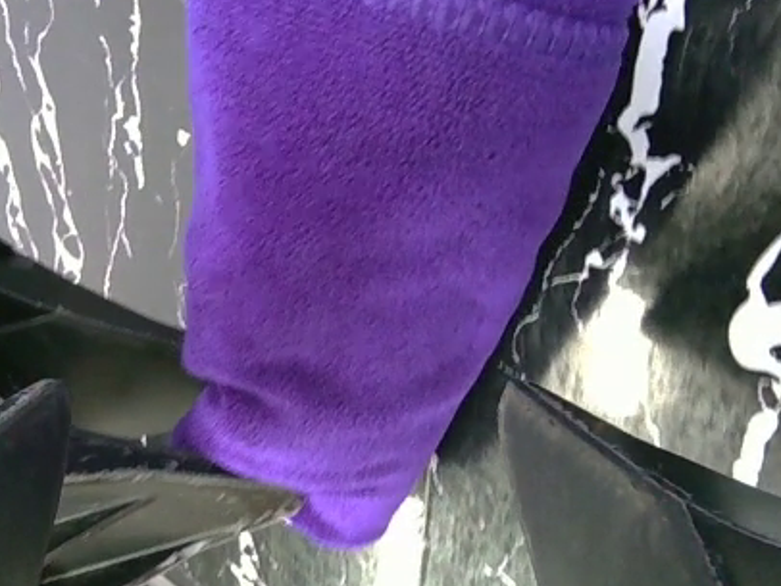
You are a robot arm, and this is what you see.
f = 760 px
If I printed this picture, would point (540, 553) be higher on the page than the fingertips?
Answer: No.
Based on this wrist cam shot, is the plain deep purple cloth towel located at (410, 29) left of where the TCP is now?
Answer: No.
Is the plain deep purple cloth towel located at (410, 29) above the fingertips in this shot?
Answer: Yes.
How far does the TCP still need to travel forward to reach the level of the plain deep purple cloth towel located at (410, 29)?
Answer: Around 2.1 centimetres.
